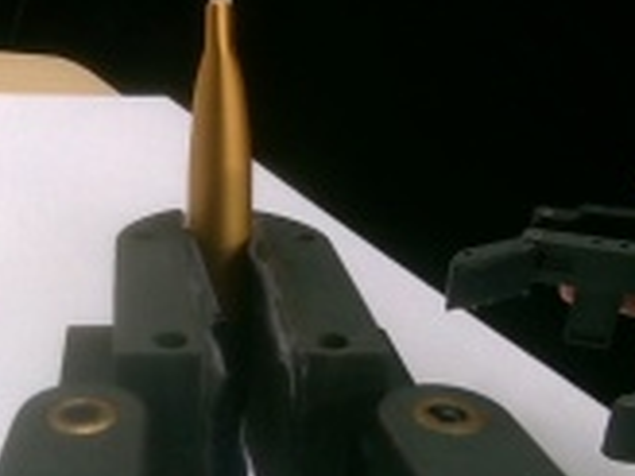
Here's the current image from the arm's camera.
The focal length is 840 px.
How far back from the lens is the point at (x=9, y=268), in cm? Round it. roughly 34 cm
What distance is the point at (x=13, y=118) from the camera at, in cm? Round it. roughly 47 cm
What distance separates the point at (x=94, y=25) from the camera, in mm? roughly 1530 mm
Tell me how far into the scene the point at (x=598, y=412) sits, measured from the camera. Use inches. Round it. roughly 22 in
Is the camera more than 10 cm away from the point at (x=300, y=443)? no
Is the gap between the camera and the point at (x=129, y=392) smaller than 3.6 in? yes
